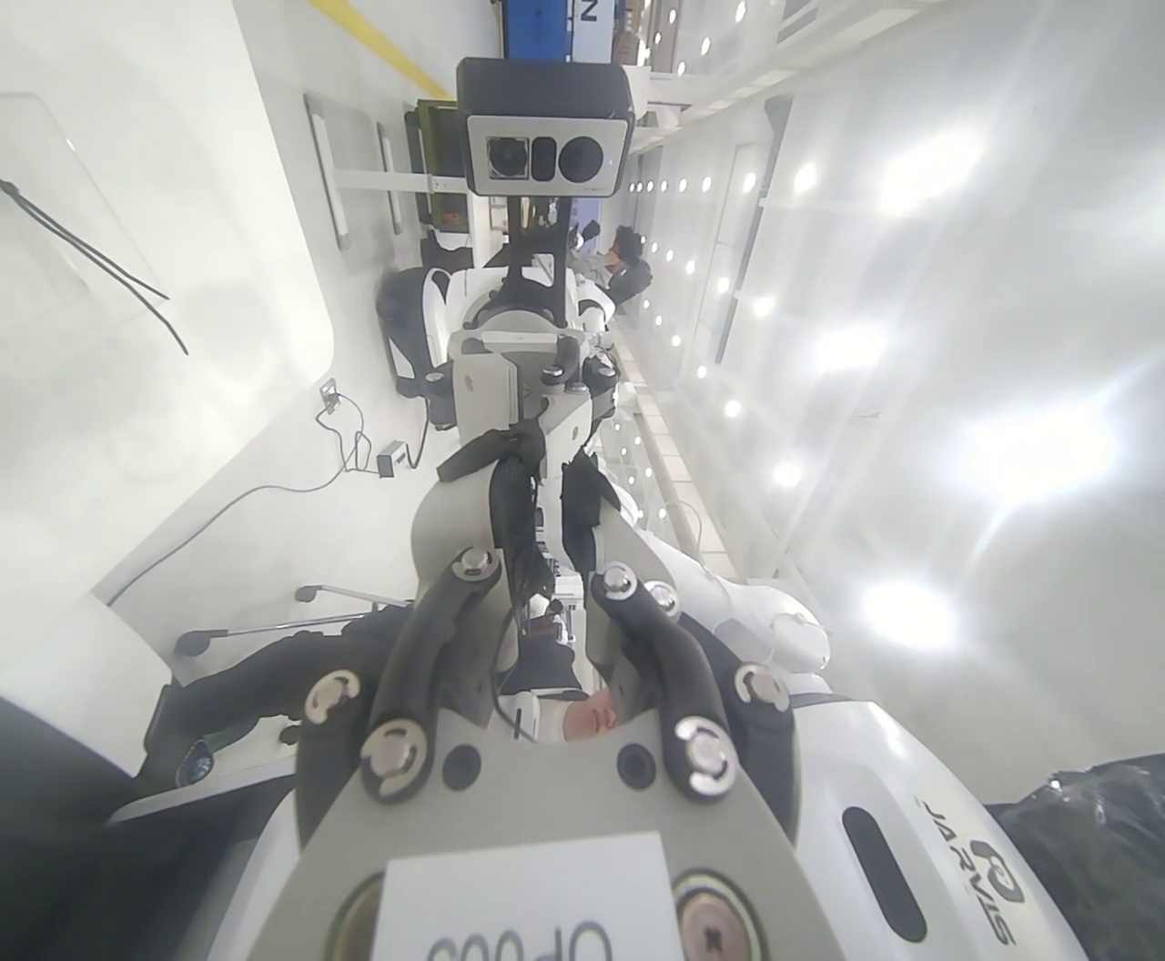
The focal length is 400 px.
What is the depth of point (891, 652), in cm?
403.4
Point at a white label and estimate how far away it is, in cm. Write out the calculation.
Position in the image: (592, 899)
Edges: (382, 896), (672, 896)
Apparent span = 672 - 382 = 290 px
Real span ≈ 3.3 cm
Depth = focal length · real span / apparent span = 400 · 3.3 / 290 = 4.6 cm
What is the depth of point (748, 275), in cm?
532.5
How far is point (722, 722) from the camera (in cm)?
6.4
